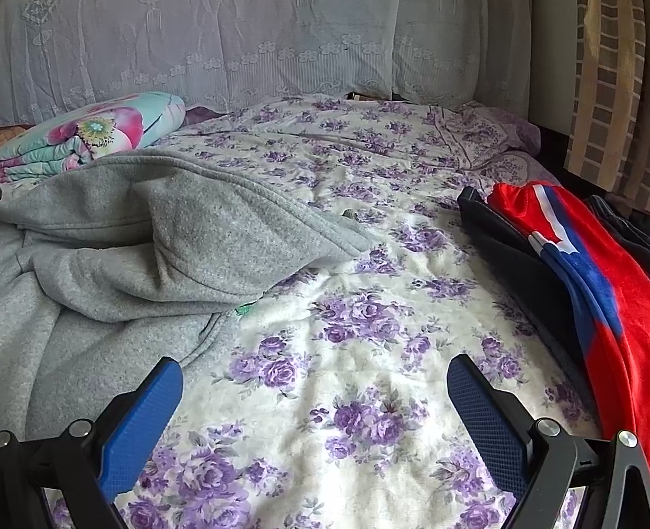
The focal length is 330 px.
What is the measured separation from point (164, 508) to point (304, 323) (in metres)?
0.159

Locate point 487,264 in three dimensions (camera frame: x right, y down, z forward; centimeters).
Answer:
(17.8, 0.0, 32.9)

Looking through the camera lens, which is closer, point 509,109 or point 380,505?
point 380,505

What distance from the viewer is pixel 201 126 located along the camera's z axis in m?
0.801

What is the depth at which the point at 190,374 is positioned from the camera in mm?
176

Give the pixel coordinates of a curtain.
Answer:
(628, 37)

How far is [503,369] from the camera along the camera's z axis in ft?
0.657

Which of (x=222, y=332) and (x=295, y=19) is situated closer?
(x=222, y=332)

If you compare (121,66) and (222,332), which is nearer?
(222,332)

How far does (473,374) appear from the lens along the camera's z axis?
0.093m

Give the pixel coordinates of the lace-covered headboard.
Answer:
(235,10)

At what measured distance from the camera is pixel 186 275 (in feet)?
0.572

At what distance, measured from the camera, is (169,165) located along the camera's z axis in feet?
0.670

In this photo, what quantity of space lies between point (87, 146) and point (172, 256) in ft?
1.746

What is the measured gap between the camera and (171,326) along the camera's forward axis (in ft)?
0.616

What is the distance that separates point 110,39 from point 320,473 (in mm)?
1152

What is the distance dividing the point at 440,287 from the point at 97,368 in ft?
0.925

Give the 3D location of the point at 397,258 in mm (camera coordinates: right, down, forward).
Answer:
(75, -6, 333)

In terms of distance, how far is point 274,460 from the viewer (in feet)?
0.470
